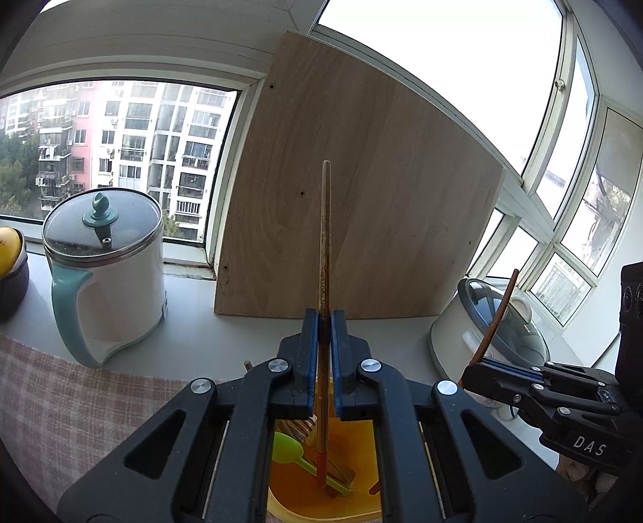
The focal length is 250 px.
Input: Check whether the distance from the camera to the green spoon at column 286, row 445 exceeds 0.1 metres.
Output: Yes.
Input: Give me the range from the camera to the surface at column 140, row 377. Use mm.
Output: Approx. 209 millimetres.
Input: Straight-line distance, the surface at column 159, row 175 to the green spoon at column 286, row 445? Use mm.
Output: Approx. 421 millimetres.
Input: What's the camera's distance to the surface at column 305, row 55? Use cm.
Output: Approx. 23.2 centimetres.
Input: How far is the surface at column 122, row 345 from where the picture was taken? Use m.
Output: Approx. 0.214 metres.
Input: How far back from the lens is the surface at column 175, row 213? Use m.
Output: Approx. 0.388 metres.
